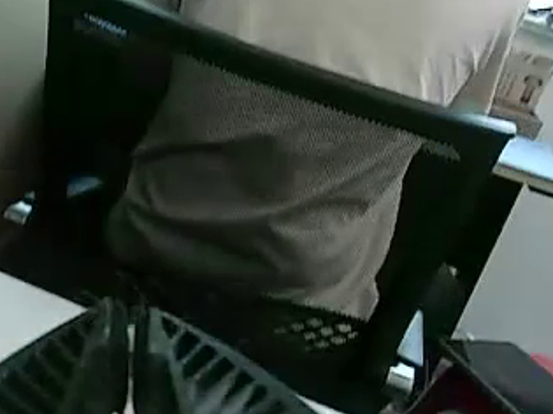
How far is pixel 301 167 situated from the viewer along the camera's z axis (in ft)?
2.719

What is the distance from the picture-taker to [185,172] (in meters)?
0.866

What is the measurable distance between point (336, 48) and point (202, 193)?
20.7 cm

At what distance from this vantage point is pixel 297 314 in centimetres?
89.1

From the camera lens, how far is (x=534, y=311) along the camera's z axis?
2.449m

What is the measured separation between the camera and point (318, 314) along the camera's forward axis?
2.929ft

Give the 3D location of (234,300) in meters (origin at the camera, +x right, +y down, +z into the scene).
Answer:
(-0.047, 0.105, 0.893)

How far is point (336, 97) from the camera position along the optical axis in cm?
77.5

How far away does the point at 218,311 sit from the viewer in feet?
2.939

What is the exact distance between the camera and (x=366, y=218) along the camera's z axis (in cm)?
86.6

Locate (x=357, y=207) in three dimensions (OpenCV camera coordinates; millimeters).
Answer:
(83, 1, 856)

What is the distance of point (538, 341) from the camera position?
2.466m

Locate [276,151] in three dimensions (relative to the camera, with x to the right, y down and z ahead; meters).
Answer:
(0.000, -0.057, 0.825)
